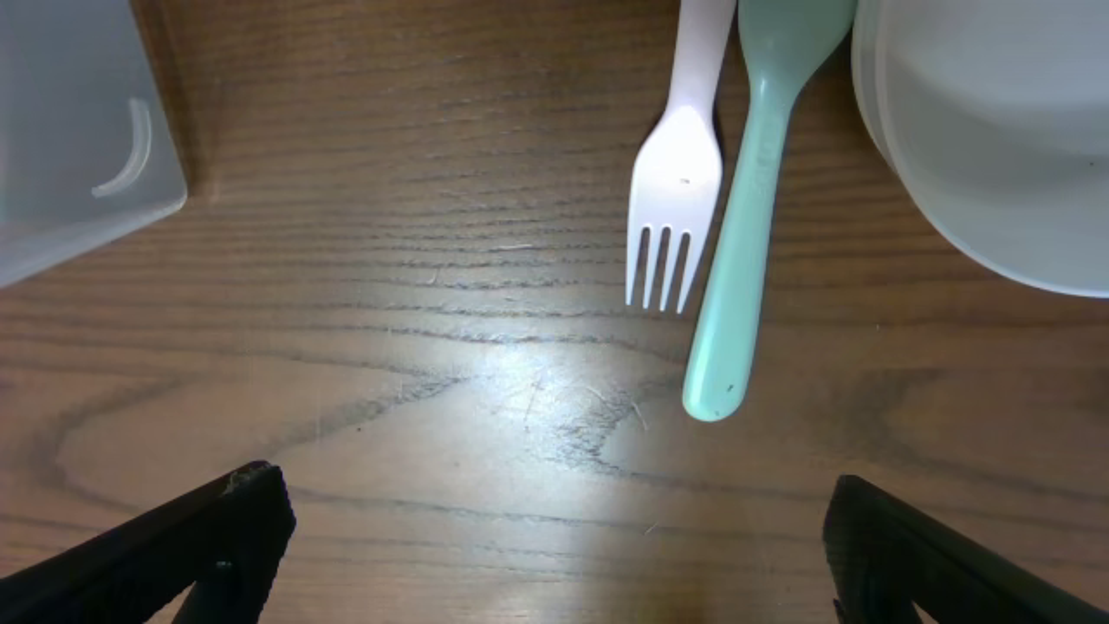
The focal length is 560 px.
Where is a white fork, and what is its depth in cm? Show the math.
Location: (680, 165)
Opposite edges: (641, 147), (720, 158)
Size in the image = sqrt((720 - 641)**2 + (158 - 147)**2) = 80 px
Real size ~ 2.2 cm
Distance = focal length * real size / size in the image = 560 * 2.2 / 80 = 15.4 cm
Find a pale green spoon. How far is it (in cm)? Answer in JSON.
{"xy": [791, 28], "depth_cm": 14.7}
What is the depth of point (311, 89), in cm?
16.9
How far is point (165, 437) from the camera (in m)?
0.23
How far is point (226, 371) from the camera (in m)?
0.21
